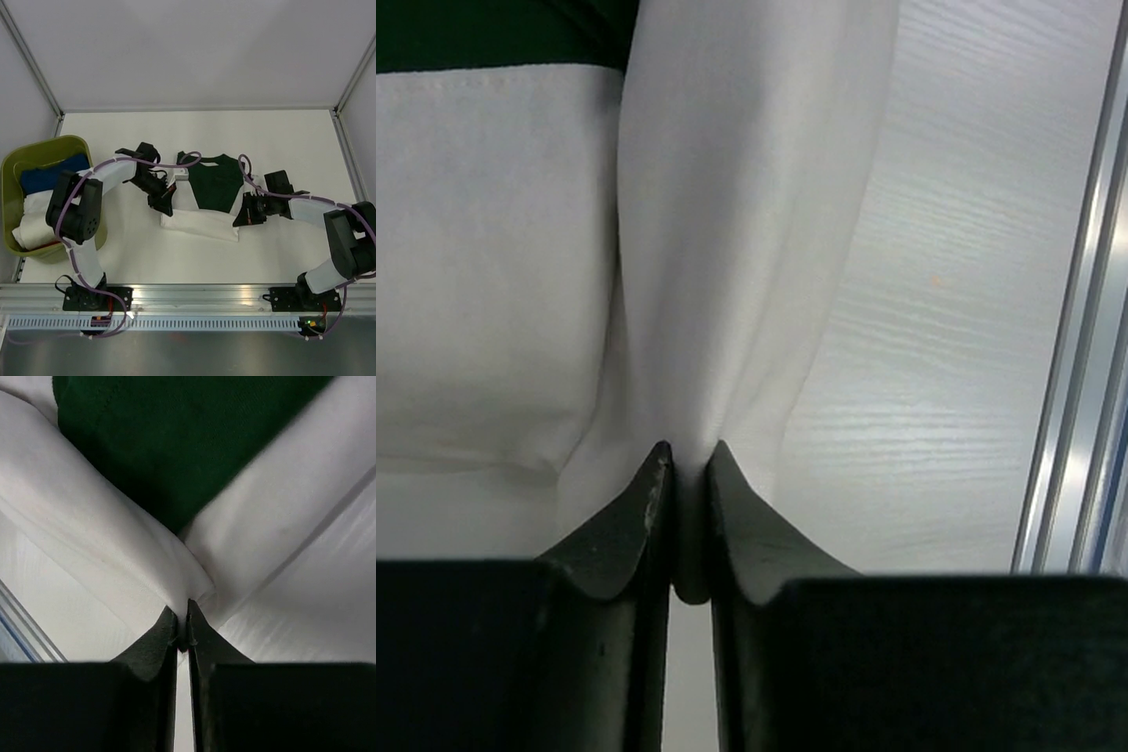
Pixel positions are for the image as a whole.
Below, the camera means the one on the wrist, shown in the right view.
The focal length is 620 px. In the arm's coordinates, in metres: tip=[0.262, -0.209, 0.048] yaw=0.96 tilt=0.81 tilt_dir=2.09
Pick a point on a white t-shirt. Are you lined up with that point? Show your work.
White t-shirt: pixel (389, 266)
Going straight down, the gripper lands at: (628, 417)
Error right in the picture ≈ -0.063 m
Error up in the picture ≈ 0.046 m
Picture right, in the arm's axes = (cos(yaw), sin(yaw)) = (cos(0.96), sin(0.96)) = (0.574, 0.819)
Picture up, in the arm's axes = (-sin(yaw), cos(yaw)) = (-0.819, 0.574)
Move = error right × picture right + error up × picture up = -0.063 × (0.574, 0.819) + 0.046 × (-0.819, 0.574) = (-0.074, -0.025) m
New position = tip + move = (0.262, -0.209) + (-0.074, -0.025) = (0.188, -0.234) m
Length of the move = √((-0.074)² + (-0.025)²) = 0.078 m
Lined up (within 0.02 m)? 0.078 ≥ 0.02, so no
